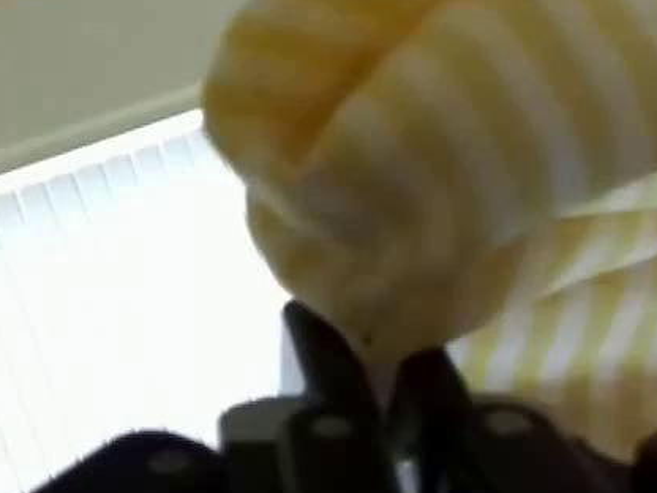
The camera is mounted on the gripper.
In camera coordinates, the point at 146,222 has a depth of 103.2 centimetres.
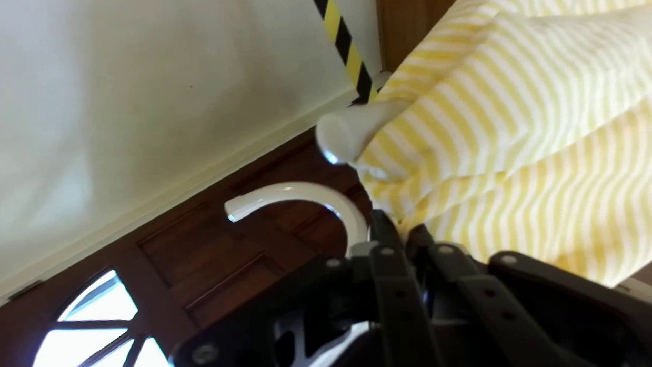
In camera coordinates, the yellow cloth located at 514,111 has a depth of 14.1 centimetres.
